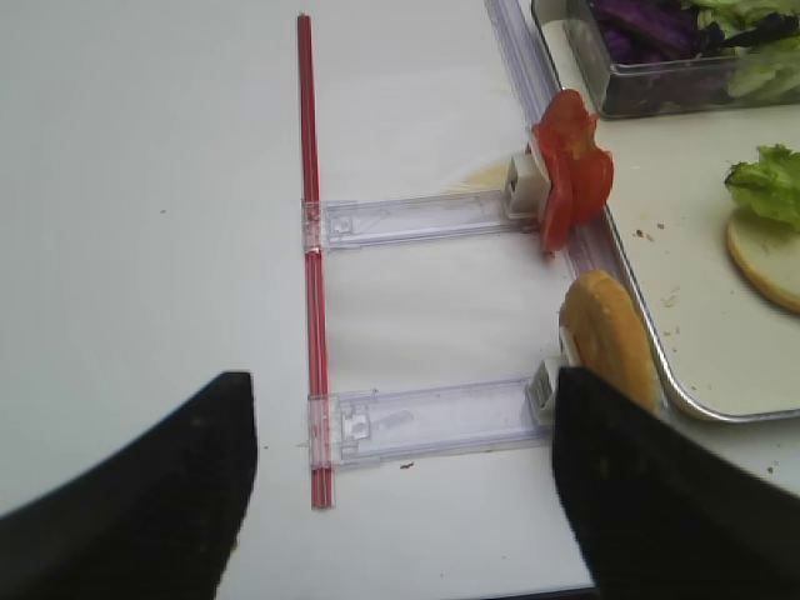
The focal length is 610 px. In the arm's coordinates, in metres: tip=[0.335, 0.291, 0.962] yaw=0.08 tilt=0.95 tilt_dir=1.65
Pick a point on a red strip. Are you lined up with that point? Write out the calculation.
Red strip: pixel (315, 286)
Where the gripper would land if it went straight down: (401, 560)
Gap right in the image: about -0.049 m
Gap up in the image: about 0.145 m
Image right, in the arm's axes = (cos(yaw), sin(yaw)) = (cos(0.08), sin(0.08)) = (0.997, 0.080)
Image up, in the arm's axes = (-sin(yaw), cos(yaw)) = (-0.080, 0.997)
Move = gap right * image right + gap up * image up = -0.049 * (0.997, 0.080) + 0.145 * (-0.080, 0.997) = (-0.060, 0.141) m
Target = tip + move = (0.335, 0.291) + (-0.060, 0.141) = (0.275, 0.432) m
Length of the move = sqrt((-0.060)^2 + 0.141^2) = 0.153 m
Lined up (within 0.02 m)? 0.153 >= 0.02, so no
